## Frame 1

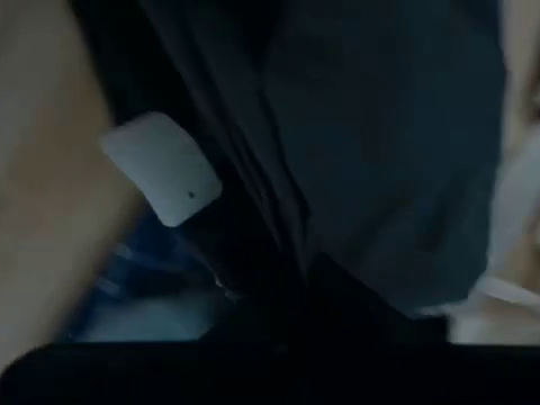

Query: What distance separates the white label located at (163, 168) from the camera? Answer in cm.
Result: 17.8 centimetres, roughly.
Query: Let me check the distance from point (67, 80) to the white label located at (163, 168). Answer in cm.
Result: Just about 6.7 centimetres.
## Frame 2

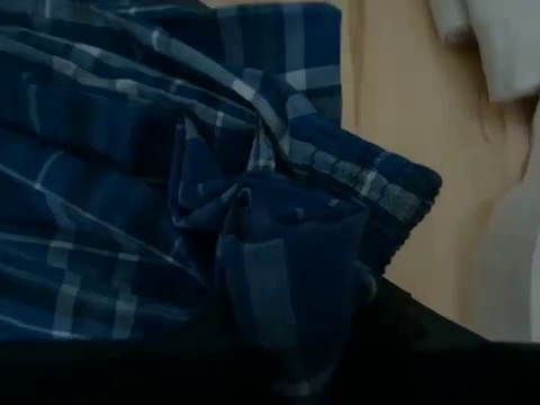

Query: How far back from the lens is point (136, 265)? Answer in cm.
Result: I'd estimate 16.2 centimetres.
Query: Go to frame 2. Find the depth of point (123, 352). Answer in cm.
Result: 3.5 centimetres.
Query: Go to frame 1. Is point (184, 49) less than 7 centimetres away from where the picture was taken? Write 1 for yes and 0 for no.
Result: 0
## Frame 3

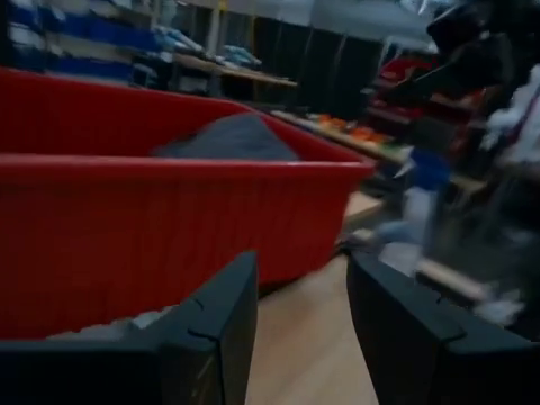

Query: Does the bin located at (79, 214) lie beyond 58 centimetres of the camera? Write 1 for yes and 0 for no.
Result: 0
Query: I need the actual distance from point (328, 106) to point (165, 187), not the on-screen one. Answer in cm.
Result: approx 511.3 centimetres
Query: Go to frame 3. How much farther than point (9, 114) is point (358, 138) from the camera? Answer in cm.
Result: by 267.7 centimetres
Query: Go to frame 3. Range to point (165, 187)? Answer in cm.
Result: Roughly 37.2 centimetres from the viewpoint.
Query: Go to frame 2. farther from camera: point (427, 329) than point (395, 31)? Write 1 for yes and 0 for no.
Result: 0
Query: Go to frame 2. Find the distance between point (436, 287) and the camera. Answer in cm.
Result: Estimated at 21.0 centimetres.
